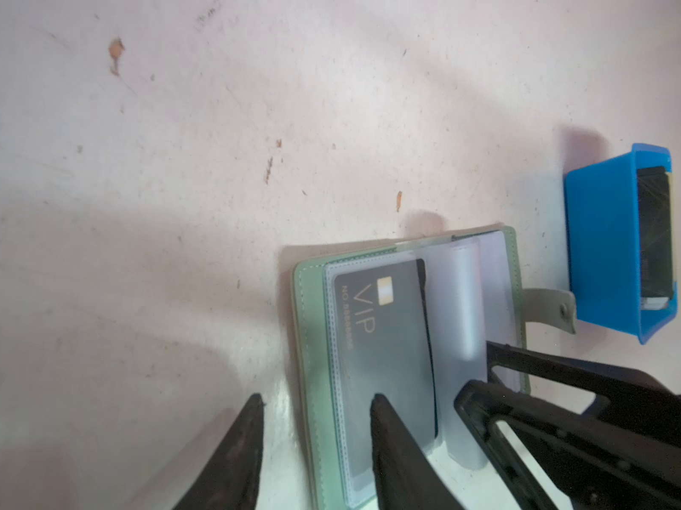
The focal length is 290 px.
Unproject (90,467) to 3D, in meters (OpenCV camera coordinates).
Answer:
(-0.075, 0.059, 0.080)

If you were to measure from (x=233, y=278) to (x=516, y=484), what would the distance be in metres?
0.131

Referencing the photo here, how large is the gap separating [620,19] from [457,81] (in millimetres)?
296

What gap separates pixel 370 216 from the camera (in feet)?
0.443

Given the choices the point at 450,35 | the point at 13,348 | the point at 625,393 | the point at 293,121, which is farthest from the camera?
the point at 450,35

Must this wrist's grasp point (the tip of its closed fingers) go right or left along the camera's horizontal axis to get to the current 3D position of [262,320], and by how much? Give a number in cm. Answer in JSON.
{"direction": "left", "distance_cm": 2.2}

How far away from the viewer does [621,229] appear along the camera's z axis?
212 millimetres

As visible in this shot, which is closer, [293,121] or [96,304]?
[96,304]

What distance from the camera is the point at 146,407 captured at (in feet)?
0.286

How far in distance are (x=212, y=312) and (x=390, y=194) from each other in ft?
0.308

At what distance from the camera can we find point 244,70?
10.3 cm

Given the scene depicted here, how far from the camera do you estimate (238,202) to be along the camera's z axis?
0.102 metres

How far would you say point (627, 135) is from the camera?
322 millimetres

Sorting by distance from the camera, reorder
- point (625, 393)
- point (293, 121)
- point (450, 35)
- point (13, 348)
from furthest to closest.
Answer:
point (450, 35)
point (625, 393)
point (293, 121)
point (13, 348)

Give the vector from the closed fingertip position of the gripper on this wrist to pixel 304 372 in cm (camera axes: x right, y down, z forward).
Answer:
(-0.6, -0.7, 1.6)

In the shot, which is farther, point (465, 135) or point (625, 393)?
point (465, 135)

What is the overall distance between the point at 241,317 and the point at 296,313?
2.1 centimetres

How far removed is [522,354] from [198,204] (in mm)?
161

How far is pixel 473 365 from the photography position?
137mm

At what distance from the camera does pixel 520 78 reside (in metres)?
0.207

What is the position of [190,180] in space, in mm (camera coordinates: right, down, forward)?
(-51, -24, 93)

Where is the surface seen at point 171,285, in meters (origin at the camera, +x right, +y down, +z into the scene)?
(-0.056, 0.010, 0.091)

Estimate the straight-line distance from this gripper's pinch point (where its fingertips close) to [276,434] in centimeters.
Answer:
2.9

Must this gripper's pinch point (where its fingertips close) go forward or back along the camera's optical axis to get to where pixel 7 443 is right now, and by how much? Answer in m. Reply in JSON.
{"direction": "back", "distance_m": 0.025}

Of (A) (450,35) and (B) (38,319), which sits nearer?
(B) (38,319)

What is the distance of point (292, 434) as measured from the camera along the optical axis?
0.375 ft

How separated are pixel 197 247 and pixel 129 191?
0.084 ft
